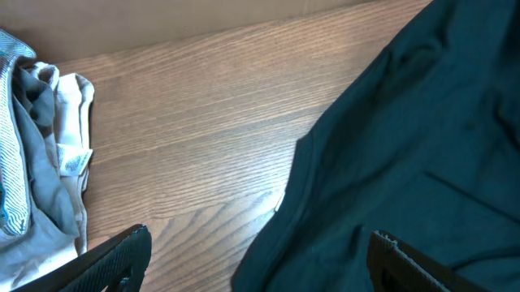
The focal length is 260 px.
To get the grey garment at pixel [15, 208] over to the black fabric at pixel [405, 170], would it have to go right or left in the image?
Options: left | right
right
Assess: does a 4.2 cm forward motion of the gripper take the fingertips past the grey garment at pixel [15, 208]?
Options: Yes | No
No
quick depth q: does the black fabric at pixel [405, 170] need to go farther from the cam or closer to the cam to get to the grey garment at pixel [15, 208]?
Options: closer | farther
closer
